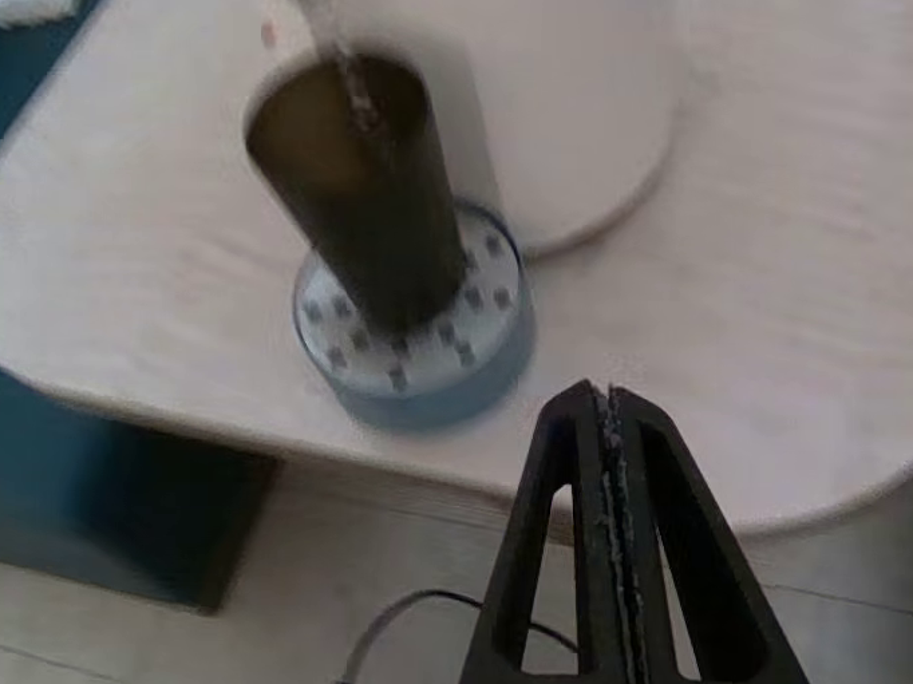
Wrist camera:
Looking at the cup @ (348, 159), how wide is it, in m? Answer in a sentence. The real width of the cup @ (348, 159) is roughly 0.065m.
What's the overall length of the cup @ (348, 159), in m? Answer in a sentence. The real-world length of the cup @ (348, 159) comes to approximately 0.117m.
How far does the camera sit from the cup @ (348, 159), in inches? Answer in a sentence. The cup @ (348, 159) sits 13.5in from the camera.
